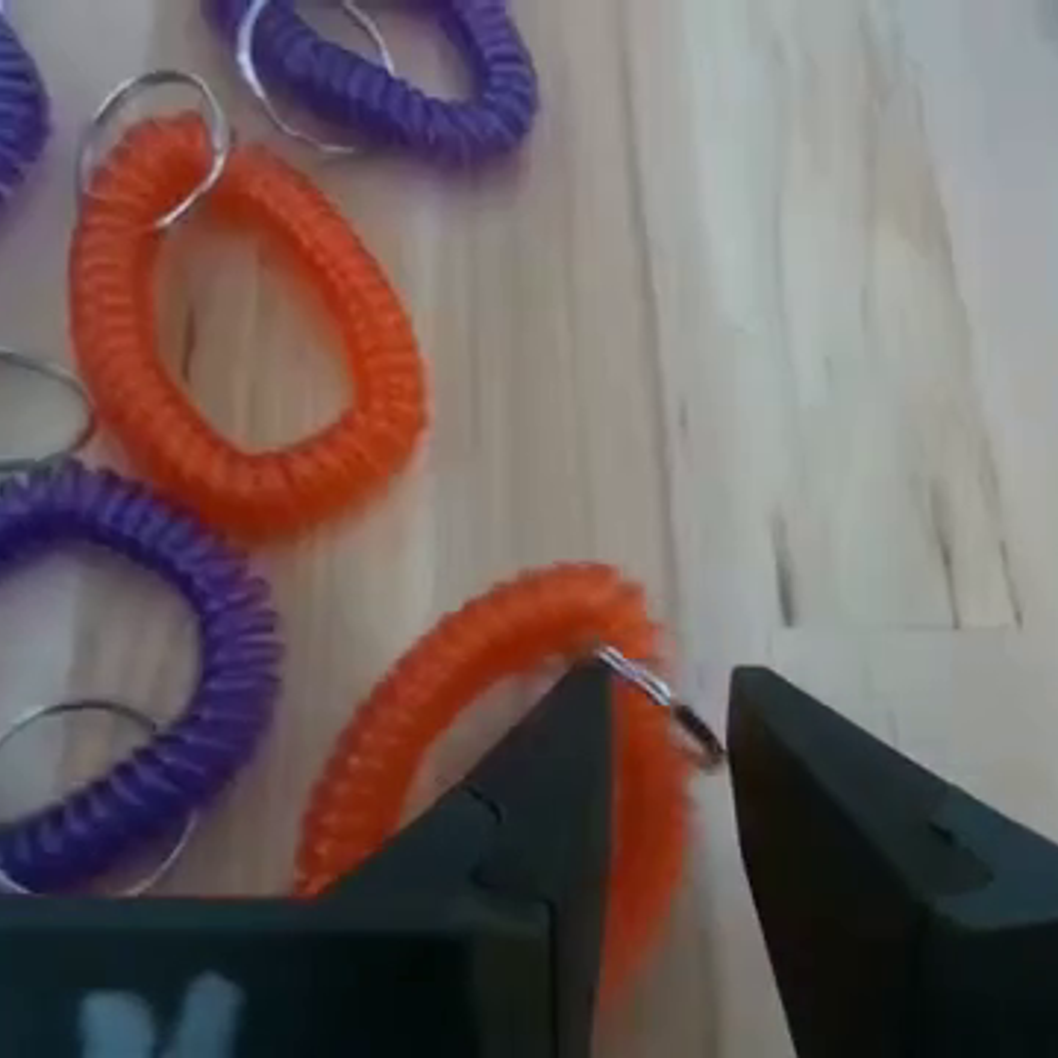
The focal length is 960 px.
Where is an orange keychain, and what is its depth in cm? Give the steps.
Pixel: (174, 166)
Edge pixels: (95, 401), (342, 221)
Size in the image = sqrt((342 - 95)^2 + (401 - 221)^2) = 306 px
Actual size ≈ 4.2 cm
Depth = focal length * actual size / size in the image = 960 * 4.2 / 306 = 13.2 cm
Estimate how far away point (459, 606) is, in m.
0.127
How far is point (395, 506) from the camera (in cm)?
12.9
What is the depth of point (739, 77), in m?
0.166
